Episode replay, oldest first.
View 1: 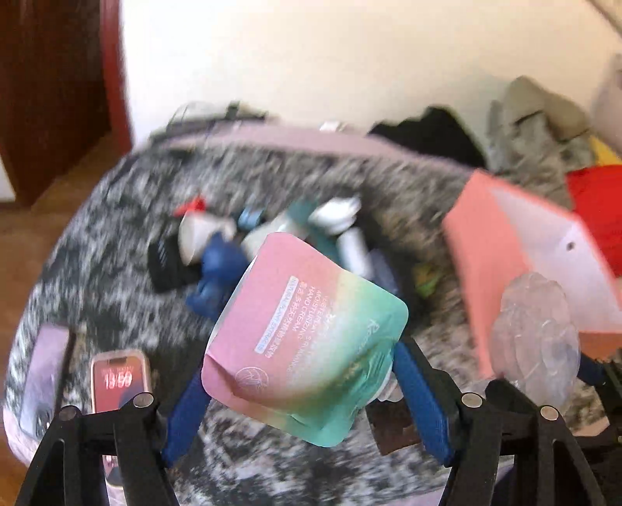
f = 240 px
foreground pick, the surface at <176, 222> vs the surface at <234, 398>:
the surface at <234, 398>
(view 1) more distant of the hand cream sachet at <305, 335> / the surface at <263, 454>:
the surface at <263, 454>
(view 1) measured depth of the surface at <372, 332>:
104 mm
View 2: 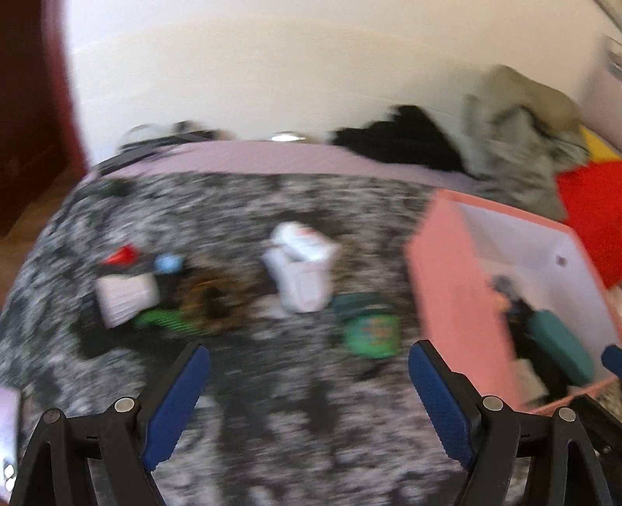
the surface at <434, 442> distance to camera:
222 mm
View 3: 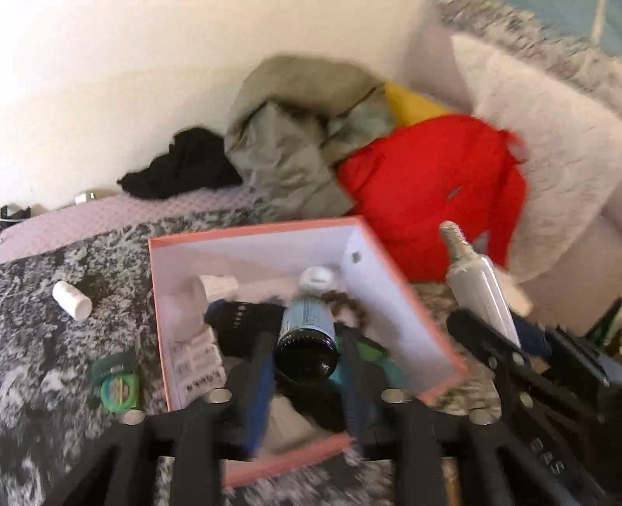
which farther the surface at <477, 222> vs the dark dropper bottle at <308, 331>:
the surface at <477, 222>
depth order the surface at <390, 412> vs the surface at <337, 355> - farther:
the surface at <337, 355>
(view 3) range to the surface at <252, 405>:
73 mm
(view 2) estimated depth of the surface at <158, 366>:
249 mm
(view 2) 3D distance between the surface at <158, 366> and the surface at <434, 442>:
363 mm
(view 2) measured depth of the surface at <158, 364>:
251 mm
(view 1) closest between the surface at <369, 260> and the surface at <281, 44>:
the surface at <369, 260>
